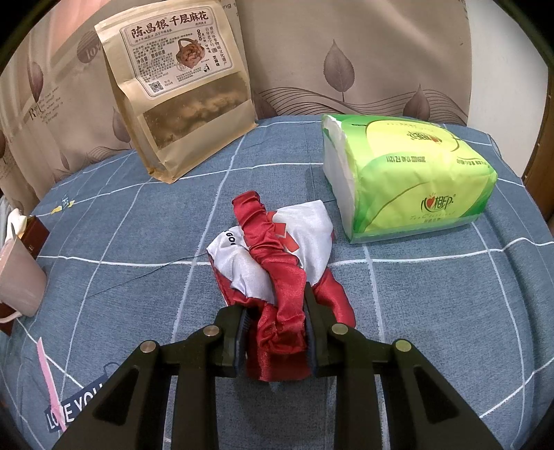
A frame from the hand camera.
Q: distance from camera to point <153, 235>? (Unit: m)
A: It's roughly 0.178 m from the lens.
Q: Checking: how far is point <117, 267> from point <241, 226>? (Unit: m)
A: 0.134 m
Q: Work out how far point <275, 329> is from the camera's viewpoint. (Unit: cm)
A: The depth is 8.1 cm.
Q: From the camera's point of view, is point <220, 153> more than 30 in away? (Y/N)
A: N
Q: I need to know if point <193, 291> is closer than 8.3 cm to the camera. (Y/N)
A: N
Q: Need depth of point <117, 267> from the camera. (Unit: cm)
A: Close to 15.8 cm.
